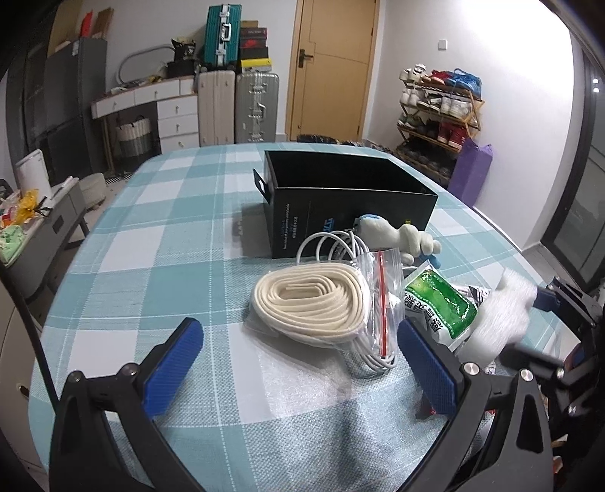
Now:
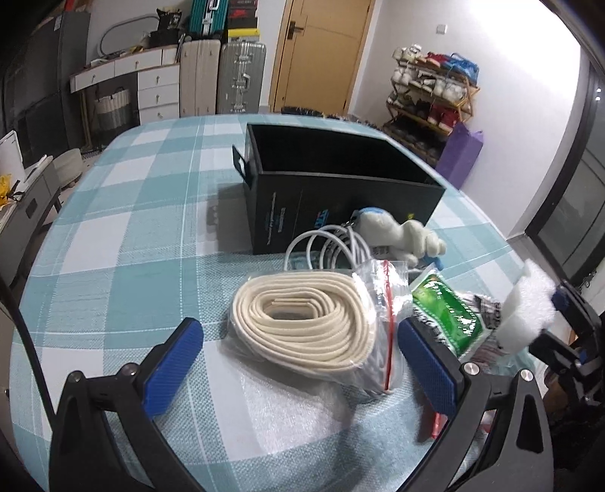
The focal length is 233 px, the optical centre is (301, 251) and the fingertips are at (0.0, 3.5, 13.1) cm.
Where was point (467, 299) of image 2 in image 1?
[463, 290]
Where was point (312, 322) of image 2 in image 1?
[317, 299]
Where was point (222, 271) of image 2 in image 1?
[245, 270]
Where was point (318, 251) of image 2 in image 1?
[327, 255]
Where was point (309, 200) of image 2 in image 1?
[317, 210]
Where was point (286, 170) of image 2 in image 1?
[297, 186]
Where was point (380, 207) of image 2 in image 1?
[377, 214]
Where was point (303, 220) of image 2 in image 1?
[313, 227]
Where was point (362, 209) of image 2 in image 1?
[361, 216]
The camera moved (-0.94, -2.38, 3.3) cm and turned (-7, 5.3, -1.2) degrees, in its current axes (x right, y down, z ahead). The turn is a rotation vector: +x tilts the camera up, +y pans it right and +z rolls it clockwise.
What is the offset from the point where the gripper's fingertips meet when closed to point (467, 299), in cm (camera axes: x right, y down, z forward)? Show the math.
Same point in image 1: (463, 290)
Lens distortion: too large to triangulate
Depth ≈ 15.6 cm
Right of the camera ≈ 14.0 cm
Down from the camera ≈ 4.0 cm
Offset = (right, down, depth) - fingertips = (14.0, 4.0, 15.6) - (0.0, 3.5, 13.1) = (14.0, 0.5, 2.5) cm
Between the fingers? no
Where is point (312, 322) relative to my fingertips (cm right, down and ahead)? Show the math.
Same point in image 1: (317, 299)
Lens distortion: small
Corrected for the turn = (317, 299) rotated by (7, -5.3, 1.2) degrees = (295, 270)
Parallax in y = 270 - 322 = -52 px
Pixels from centre = 270 - 251 = 19 px
Depth = (focal length × move down - pixels from centre × move ahead) / parallax = (233 × (-2.38) - 19 × 3.3) / (-52) = (-554.54 - 62.7) / (-52) = -617.24 / (-52) = 11.9 cm
Right of the camera = (x - centre x) × depth / focal length = (312 - 301) × 11.9 / 233 = 0.6 cm
Down from the camera = (y - centre y) × depth / focal length = (322 - 251) × 11.9 / 233 = 3.6 cm
Offset = (right, down, depth) - fingertips = (0.6, 3.6, 11.9) - (0.0, 3.5, 13.1) = (0.6, 0.1, -1.2) cm
Between the fingers? yes
